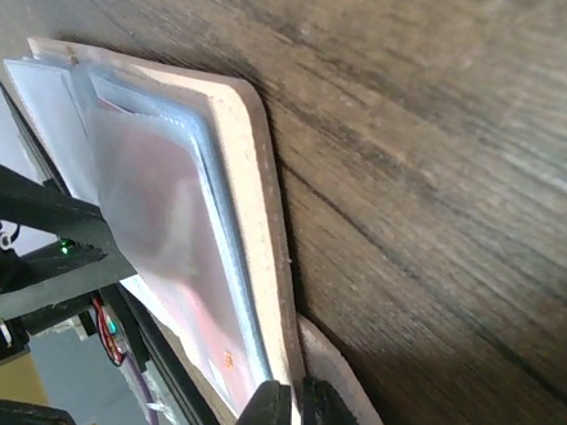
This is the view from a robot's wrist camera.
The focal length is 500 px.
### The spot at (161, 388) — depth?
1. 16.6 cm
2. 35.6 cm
2

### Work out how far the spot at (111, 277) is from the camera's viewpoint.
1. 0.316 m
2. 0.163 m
2

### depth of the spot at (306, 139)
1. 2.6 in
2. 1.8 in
1

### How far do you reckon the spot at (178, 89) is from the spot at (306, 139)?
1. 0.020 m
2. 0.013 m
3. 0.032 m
3

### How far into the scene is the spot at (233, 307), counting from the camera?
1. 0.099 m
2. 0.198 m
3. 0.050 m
1

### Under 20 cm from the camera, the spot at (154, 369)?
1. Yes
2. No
2

